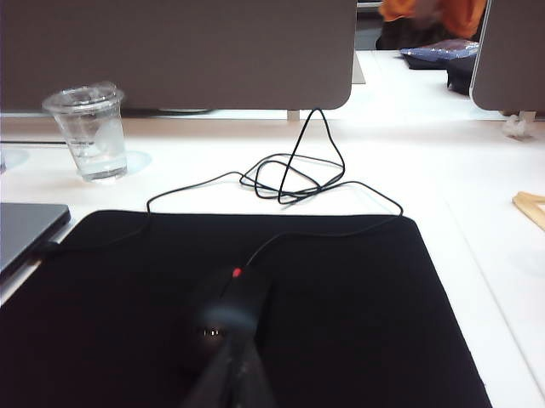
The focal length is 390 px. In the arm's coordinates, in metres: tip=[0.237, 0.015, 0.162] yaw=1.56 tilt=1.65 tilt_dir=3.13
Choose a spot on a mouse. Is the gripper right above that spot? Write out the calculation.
Mouse: pixel (226, 310)
Where the gripper would land: below the picture
Gap right in the picture ≈ -0.032 m
Gap up in the picture ≈ 0.136 m
Picture right, in the arm's axes = (cos(yaw), sin(yaw)) = (cos(1.56), sin(1.56)) = (0.011, 1.000)
Picture up, in the arm's axes = (-sin(yaw), cos(yaw)) = (-1.000, 0.011)
Move = gap right × picture right + gap up × picture up = -0.032 × (0.011, 1.000) + 0.136 × (-1.000, 0.011) = (-0.136, -0.031) m
New position = tip + move = (0.237, 0.015) + (-0.136, -0.031) = (0.101, -0.016) m
Length of the move = √((-0.136)² + (-0.031)²) = 0.139 m
Lined up (within 0.02 m)? 0.139 ≥ 0.02, so no
